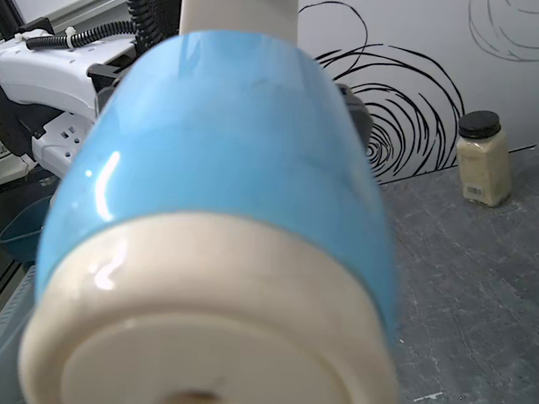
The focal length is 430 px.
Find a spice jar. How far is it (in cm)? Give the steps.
Location: (481, 139)
Opposite edges: (478, 111), (487, 204)
Apparent size = √((487 - 478)² + (204 - 111)²) = 93 px
Real size ≈ 11.1 cm
Distance from the camera = focal length · real size / apparent size = 430 · 11.1 / 93 = 51.3 cm
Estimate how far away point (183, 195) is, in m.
0.052
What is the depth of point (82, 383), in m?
0.053
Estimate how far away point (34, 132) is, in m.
0.461
